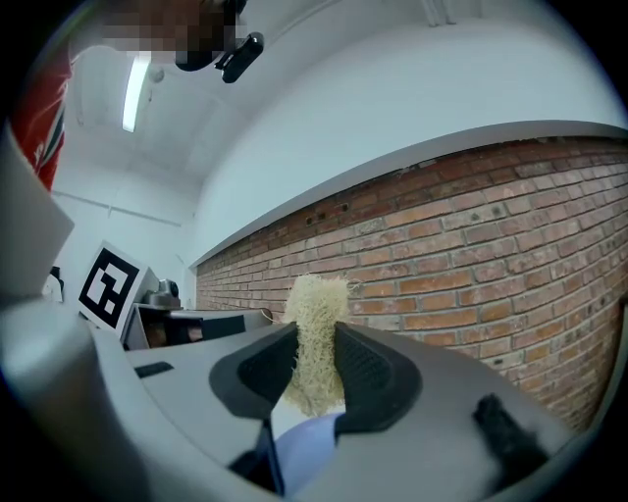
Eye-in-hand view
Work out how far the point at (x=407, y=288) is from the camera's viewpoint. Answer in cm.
43.1
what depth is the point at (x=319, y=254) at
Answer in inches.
26.0
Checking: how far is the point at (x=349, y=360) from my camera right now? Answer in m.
0.083
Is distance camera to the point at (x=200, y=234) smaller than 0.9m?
No.
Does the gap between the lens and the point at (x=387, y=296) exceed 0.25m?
Yes.
